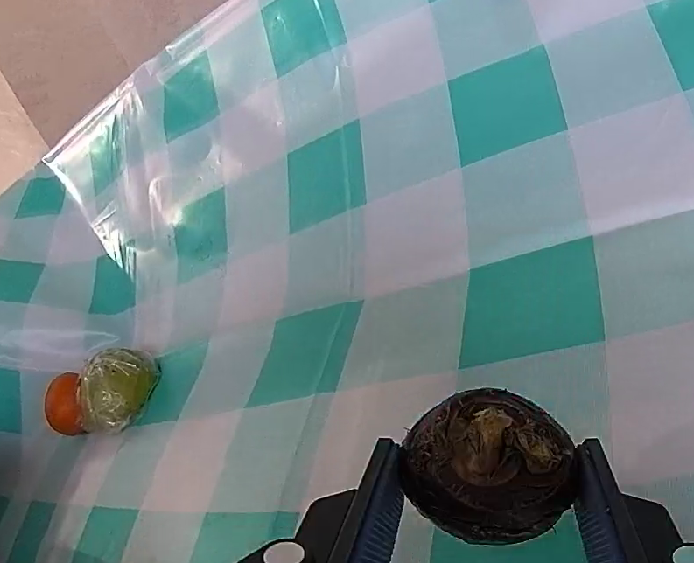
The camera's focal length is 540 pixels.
Please tell me the depth of the spot at x=228, y=134 as seen from the camera.
about 38 cm
Calculate the distance from the spot at x=66, y=490 to the spot at x=238, y=378.
about 17 cm
the spot at x=452, y=485 vs the spot at x=66, y=490, which is further away
the spot at x=66, y=490
What's the camera depth reading for the spot at x=375, y=462?
about 11 cm
Report the depth value at the spot at x=254, y=242.
about 35 cm
Which has the lower depth value, the spot at x=500, y=229 or the spot at x=238, y=378?
the spot at x=500, y=229
What is the direct line distance between the spot at x=375, y=462 and the spot at x=254, y=242?
about 25 cm
